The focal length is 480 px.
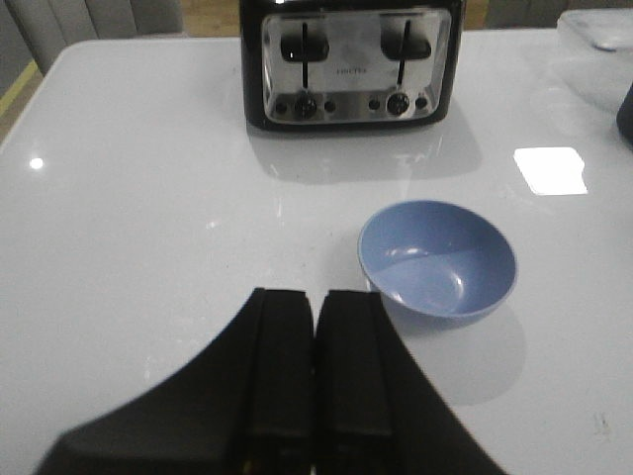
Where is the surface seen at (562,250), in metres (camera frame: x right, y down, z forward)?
(0.247, 0.036, 0.492)

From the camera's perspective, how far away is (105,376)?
394 mm

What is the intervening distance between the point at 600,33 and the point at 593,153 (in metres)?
0.190

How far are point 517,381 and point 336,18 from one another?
397 millimetres

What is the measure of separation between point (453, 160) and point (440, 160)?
16mm

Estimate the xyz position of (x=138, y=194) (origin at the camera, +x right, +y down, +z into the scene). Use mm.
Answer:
(-201, -24, 549)

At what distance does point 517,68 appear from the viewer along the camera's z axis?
75.7 cm

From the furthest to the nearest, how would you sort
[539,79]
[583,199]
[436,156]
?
[539,79] → [436,156] → [583,199]

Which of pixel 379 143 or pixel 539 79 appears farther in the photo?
pixel 539 79

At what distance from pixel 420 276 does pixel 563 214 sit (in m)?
0.190

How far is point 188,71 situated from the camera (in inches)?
29.50

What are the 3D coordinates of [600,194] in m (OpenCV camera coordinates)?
(0.320, -0.024, 0.552)

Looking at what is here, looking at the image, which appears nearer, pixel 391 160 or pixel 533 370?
pixel 533 370

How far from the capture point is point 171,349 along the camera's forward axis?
410 mm

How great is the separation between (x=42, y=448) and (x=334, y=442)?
373 millimetres

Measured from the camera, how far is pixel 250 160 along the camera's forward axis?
594mm

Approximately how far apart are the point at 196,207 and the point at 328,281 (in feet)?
0.579

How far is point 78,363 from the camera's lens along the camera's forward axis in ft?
1.321

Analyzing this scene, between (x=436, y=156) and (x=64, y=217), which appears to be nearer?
(x=64, y=217)

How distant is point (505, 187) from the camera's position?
56.0 cm

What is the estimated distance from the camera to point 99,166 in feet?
1.917

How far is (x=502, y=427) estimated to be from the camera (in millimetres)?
368

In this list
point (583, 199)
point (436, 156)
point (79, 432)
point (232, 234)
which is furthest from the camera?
point (436, 156)
